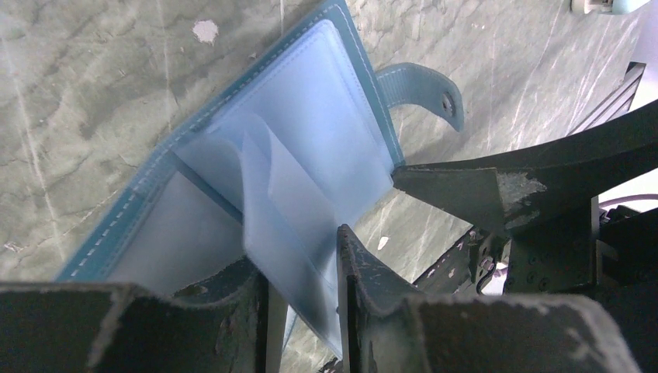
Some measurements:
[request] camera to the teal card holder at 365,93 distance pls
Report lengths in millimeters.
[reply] That's 147 millimeters.
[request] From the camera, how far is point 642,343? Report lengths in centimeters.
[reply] Estimated at 10.5 centimeters.
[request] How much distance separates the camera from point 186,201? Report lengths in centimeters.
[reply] 11.8 centimeters from the camera.
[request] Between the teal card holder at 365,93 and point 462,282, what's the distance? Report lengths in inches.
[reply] Roughly 10.3 inches in a straight line.
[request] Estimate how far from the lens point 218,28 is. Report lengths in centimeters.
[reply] The camera is 10.5 centimeters from point 218,28.
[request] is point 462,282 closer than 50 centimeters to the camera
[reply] Yes
